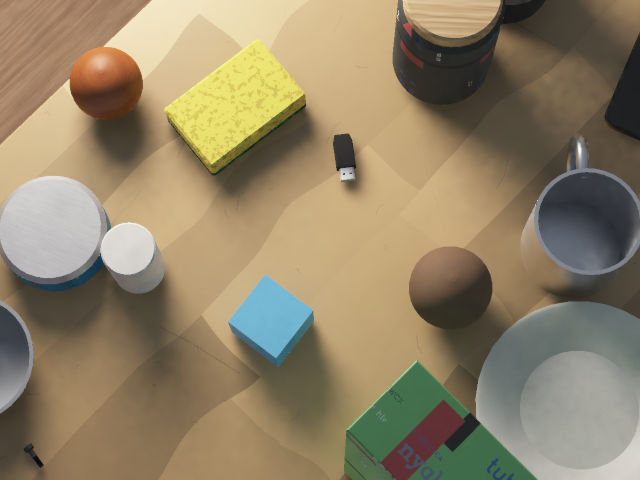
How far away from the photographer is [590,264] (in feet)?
3.925

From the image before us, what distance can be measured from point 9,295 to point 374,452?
0.419 metres

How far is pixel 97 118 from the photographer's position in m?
1.207

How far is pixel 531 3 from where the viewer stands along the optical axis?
121.6cm

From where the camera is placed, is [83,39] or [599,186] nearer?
[599,186]

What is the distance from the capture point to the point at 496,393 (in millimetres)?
1164

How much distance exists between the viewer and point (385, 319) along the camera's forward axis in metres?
1.192

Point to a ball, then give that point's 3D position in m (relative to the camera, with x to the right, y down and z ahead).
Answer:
(450,287), at (0.095, 0.035, 1.134)

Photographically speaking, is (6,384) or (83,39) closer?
(6,384)

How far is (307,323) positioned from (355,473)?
0.431 ft

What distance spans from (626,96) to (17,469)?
0.552m

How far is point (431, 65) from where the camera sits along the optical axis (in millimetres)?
1143

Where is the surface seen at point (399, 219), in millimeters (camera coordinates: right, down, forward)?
(62, -16, 1210)

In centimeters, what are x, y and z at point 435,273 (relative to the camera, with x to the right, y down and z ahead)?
(8.5, 2.5, 113.9)

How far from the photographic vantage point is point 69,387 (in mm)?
1182

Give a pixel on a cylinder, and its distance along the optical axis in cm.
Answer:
(133, 257), 113.7 cm

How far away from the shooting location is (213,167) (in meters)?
1.197

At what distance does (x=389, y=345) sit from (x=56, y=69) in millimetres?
910
